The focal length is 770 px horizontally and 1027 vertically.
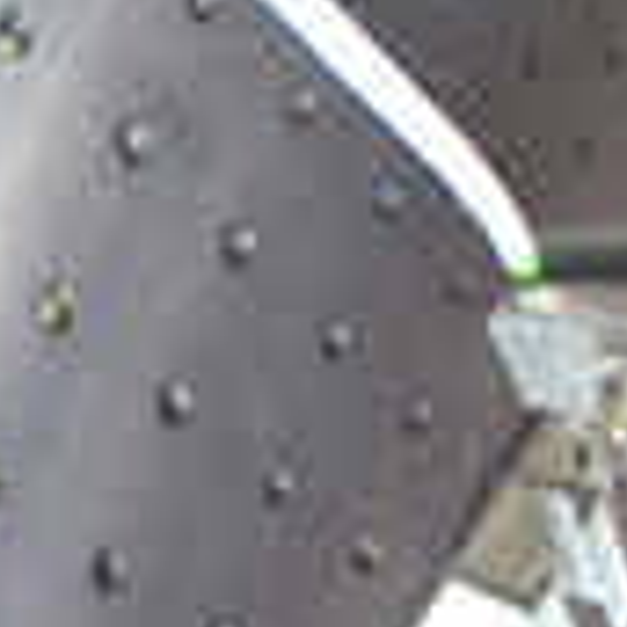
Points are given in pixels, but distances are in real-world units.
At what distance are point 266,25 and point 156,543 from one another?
72 mm

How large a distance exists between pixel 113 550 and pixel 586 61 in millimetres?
147

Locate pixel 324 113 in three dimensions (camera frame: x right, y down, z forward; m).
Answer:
(0.002, -0.029, 0.144)

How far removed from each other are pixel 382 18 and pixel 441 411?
0.063 meters

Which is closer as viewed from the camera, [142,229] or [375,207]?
[142,229]

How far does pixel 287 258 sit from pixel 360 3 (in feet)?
0.139

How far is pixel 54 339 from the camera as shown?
116 millimetres

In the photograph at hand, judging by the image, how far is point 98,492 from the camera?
0.120 metres

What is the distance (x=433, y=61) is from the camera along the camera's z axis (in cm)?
15.9

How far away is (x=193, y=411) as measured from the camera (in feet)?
0.423

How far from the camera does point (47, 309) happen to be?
0.117m

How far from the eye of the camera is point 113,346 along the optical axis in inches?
4.77

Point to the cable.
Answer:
(346,47)

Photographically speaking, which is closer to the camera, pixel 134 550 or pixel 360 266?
pixel 134 550

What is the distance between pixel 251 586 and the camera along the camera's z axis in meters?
0.135

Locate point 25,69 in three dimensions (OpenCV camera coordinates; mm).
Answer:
(-45, -29, 113)

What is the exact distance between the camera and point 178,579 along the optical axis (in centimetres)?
12.7
